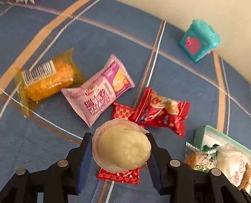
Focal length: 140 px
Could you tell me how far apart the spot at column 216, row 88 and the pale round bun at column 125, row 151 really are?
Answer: about 338mm
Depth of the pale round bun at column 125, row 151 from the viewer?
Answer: about 88mm
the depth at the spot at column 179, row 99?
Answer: about 266mm
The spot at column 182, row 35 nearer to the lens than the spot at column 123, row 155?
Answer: no
